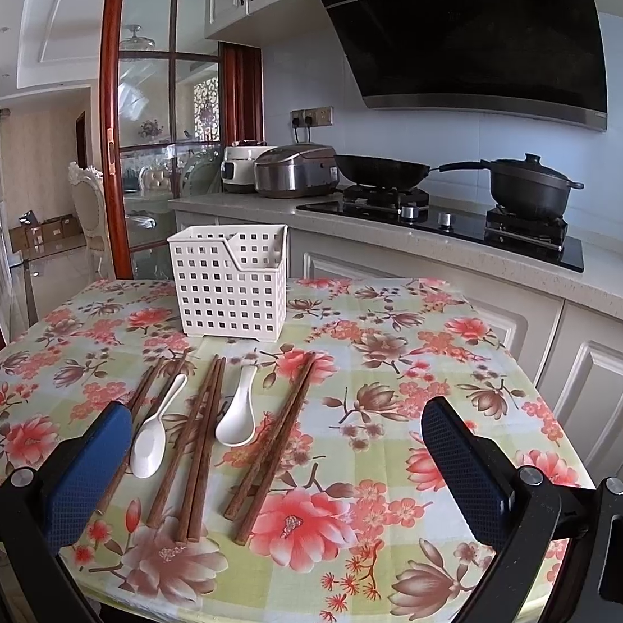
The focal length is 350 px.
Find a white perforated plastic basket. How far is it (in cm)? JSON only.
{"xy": [230, 271], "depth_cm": 44.4}
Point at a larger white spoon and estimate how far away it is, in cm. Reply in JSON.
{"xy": [149, 446], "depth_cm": 28.2}
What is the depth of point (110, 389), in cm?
38.1
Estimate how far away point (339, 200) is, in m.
1.194
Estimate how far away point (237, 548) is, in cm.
20.9
